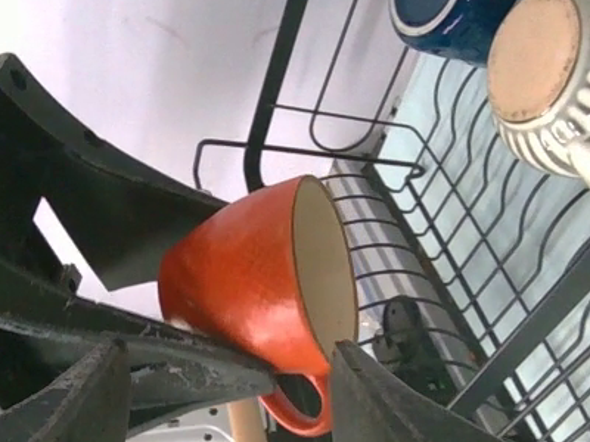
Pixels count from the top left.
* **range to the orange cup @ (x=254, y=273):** 7 in
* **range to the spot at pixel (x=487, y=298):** 18 in
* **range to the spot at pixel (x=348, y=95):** 27 in
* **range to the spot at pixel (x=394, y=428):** 4 in
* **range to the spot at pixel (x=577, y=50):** 11 in
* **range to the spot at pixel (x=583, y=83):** 11 in
